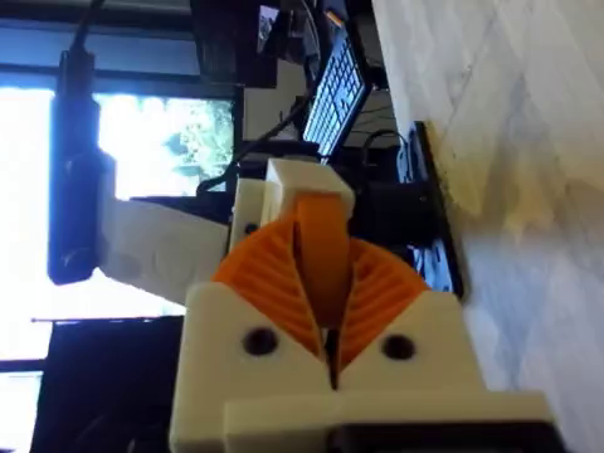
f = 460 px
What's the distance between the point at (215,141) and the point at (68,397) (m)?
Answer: About 1.603 meters.
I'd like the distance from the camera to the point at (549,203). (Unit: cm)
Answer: About 26.9 centimeters.
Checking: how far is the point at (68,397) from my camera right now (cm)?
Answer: About 153.1 centimeters.
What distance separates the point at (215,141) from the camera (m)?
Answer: About 2.718 meters.
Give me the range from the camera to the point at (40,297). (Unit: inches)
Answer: About 81.9 inches.
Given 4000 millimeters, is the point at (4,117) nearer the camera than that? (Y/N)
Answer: Y.
